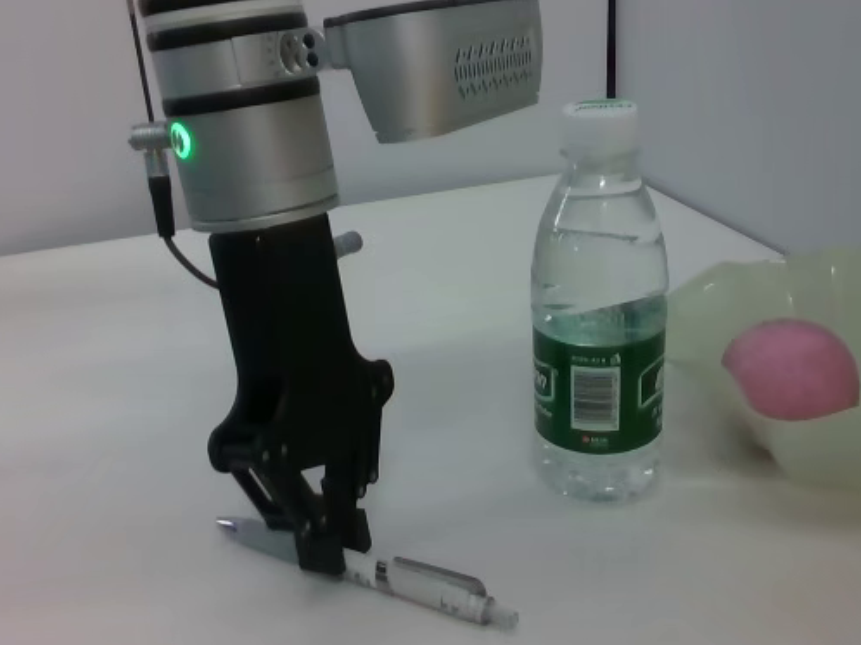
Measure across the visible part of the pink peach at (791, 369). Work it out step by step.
Physical size ≈ 5.6 cm
Edge pixels: (739, 386), (850, 352)
Size in pixels = sqrt((850 - 739)^2 + (386 - 352)^2) = 116 px
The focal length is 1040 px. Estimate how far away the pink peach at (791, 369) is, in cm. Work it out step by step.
Distance = focal length * physical size / size in pixels = 1040 * 5.6 / 116 = 50.2 cm
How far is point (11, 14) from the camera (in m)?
0.799
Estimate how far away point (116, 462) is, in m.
0.539
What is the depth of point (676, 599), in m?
0.424
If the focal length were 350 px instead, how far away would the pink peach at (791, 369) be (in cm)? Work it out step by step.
Distance = focal length * physical size / size in pixels = 350 * 5.6 / 116 = 16.9 cm
